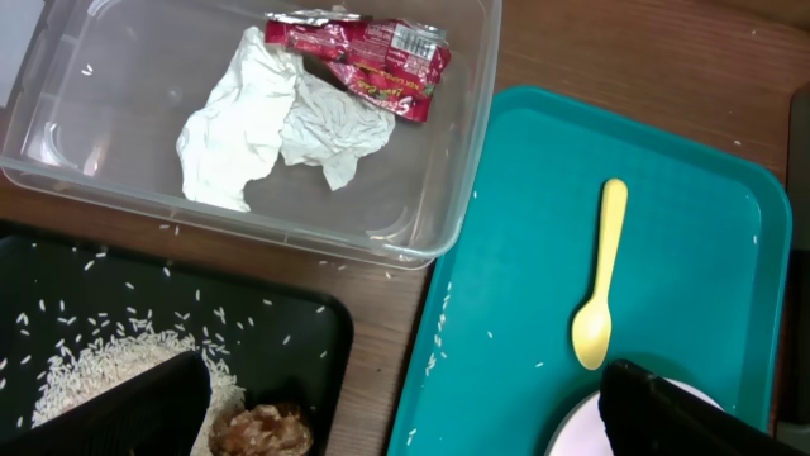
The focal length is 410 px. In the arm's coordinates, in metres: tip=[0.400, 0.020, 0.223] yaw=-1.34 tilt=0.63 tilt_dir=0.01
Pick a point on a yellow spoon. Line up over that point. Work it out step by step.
Yellow spoon: pixel (599, 293)
Spot straight below the gripper: (357, 317)
Error right in the image ≈ 0.194 m
Error up in the image ≈ 0.019 m
Image right, in the arm's axes = (cos(yaw), sin(yaw)) = (cos(-1.34), sin(-1.34)) = (0.229, -0.973)
Image up, in the arm's axes = (-sin(yaw), cos(yaw)) = (0.973, 0.229)
Move = error right × image right + error up × image up = 0.194 × (0.229, -0.973) + 0.019 × (0.973, 0.229) = (0.063, -0.184) m
New position = tip + move = (0.400, 0.020) + (0.063, -0.184) = (0.463, -0.164) m
Length of the move = √(0.063² + (-0.184)²) = 0.194 m
Lined up already (within 0.02 m)? 0.194 ≥ 0.02, so no
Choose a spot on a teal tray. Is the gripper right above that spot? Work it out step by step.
Teal tray: pixel (532, 228)
Spot straight below the gripper: (357, 317)
Error right in the image ≈ 0.144 m
Error up in the image ≈ 0.073 m
Image right, in the arm's axes = (cos(yaw), sin(yaw)) = (cos(-1.34), sin(-1.34)) = (0.229, -0.973)
Image up, in the arm's axes = (-sin(yaw), cos(yaw)) = (0.973, 0.229)
Move = error right × image right + error up × image up = 0.144 × (0.229, -0.973) + 0.073 × (0.973, 0.229) = (0.104, -0.123) m
New position = tip + move = (0.400, 0.020) + (0.104, -0.123) = (0.504, -0.103) m
Length of the move = √(0.104² + (-0.123)²) = 0.161 m
Lined up (within 0.02 m)? 0.161 ≥ 0.02, so no
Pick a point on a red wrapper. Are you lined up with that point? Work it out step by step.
Red wrapper: pixel (367, 51)
Spot straight below the gripper: (357, 317)
Error right in the image ≈ 0.001 m
Error up in the image ≈ 0.199 m
Image right, in the arm's axes = (cos(yaw), sin(yaw)) = (cos(-1.34), sin(-1.34)) = (0.229, -0.973)
Image up, in the arm's axes = (-sin(yaw), cos(yaw)) = (0.973, 0.229)
Move = error right × image right + error up × image up = 0.001 × (0.229, -0.973) + 0.199 × (0.973, 0.229) = (0.194, 0.045) m
New position = tip + move = (0.400, 0.020) + (0.194, 0.045) = (0.594, 0.065) m
Length of the move = √(0.194² + 0.045²) = 0.199 m
Lined up (within 0.02 m)? 0.199 ≥ 0.02, so no
